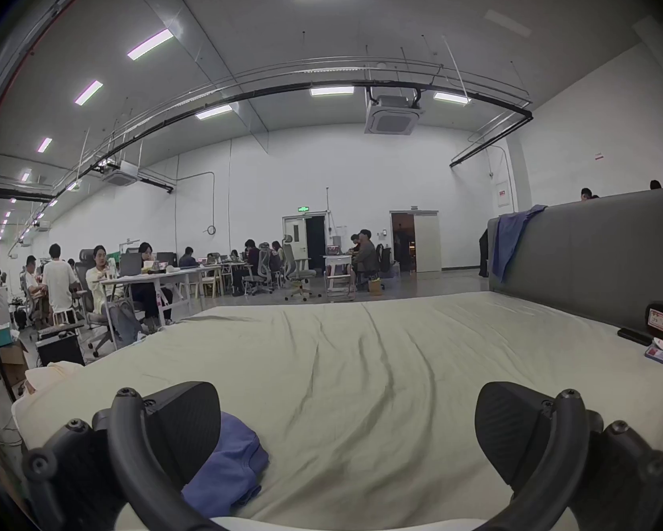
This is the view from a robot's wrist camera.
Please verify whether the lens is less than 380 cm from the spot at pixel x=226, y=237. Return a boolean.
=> false
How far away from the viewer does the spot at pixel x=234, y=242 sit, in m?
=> 7.313 m
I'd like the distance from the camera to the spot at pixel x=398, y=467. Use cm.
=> 23.5 cm
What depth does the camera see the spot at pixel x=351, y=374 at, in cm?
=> 54.3 cm
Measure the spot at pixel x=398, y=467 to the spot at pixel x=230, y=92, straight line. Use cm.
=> 662.2 cm
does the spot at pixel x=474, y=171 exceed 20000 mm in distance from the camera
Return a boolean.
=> false
